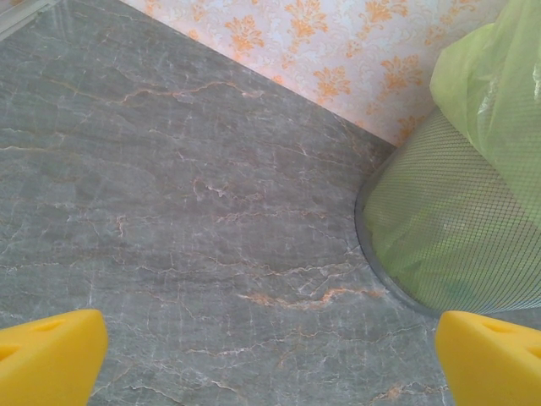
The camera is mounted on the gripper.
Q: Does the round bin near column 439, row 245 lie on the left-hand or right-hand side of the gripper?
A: Right.
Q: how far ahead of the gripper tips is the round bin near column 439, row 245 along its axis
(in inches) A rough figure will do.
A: 8 in.
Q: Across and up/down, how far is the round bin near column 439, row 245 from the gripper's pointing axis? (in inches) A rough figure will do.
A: 6 in right and 4 in down.
